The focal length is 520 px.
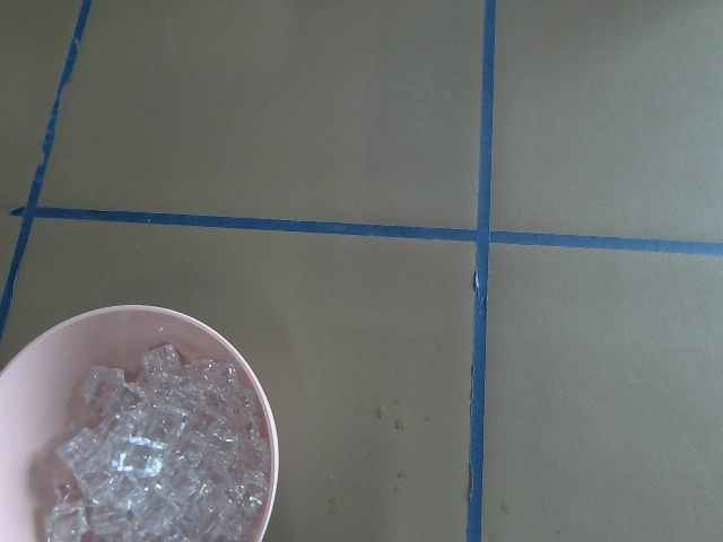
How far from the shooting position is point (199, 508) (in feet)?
1.158

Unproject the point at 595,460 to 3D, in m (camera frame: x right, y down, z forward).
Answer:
(0.172, 0.141, 0.386)

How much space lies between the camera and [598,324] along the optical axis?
1.347 ft

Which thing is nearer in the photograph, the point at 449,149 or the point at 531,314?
the point at 531,314

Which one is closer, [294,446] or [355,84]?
[294,446]

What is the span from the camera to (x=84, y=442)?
0.368 m

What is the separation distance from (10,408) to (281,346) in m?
0.188

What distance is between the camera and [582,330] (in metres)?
0.410

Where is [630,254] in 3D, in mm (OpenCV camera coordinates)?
(217, -12, 423)

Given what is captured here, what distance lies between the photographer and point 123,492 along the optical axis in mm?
354

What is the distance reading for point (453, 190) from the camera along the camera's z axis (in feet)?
1.468

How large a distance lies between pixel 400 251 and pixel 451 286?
0.051 m

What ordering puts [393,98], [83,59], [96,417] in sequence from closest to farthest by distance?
[96,417], [393,98], [83,59]

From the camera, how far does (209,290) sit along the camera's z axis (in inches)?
17.34

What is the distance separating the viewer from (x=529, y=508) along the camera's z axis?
38.1 cm

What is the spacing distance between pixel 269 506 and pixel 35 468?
187 mm

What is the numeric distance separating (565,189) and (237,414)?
1.047ft

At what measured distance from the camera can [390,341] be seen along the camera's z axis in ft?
1.374

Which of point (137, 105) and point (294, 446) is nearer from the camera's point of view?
point (294, 446)

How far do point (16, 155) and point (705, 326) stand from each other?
2.019 feet

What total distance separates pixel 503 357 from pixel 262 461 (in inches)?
7.74

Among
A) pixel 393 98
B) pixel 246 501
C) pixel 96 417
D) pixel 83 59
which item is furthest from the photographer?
pixel 83 59

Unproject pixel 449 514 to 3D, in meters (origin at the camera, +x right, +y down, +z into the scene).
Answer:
(0.063, 0.180, 0.383)
